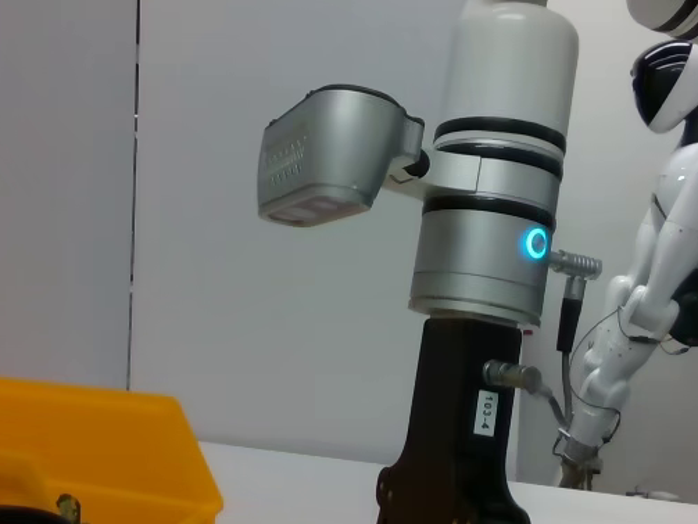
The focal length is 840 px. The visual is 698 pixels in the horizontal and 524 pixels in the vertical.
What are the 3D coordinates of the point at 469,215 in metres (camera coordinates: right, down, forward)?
(0.057, -0.022, 0.402)

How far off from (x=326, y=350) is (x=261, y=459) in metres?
0.12

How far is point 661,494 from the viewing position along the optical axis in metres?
2.45

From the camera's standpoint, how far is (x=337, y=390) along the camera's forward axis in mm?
826

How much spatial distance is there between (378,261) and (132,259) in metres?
0.26

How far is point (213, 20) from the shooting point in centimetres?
83.2

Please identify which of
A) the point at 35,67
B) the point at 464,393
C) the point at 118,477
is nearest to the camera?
the point at 464,393

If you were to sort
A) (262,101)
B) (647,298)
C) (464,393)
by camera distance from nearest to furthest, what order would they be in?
1. (464,393)
2. (262,101)
3. (647,298)

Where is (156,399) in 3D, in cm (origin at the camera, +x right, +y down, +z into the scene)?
(-11.4, 8.2, 49.7)

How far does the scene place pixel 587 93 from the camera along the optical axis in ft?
7.91

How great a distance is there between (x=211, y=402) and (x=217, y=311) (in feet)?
0.31

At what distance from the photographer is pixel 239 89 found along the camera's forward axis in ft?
2.73

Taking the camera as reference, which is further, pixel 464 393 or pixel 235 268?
pixel 235 268

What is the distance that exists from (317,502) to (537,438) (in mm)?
1857

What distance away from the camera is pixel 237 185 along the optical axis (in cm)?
83.7

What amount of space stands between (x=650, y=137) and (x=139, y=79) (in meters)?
1.86

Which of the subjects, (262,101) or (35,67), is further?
(262,101)

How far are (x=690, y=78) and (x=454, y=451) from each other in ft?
5.72

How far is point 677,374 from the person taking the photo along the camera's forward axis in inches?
95.70

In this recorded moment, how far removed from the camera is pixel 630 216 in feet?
7.88

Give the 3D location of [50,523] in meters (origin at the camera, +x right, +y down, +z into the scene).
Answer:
(-0.122, 0.108, 0.344)

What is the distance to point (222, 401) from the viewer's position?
0.85 m

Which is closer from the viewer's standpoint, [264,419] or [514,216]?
[514,216]
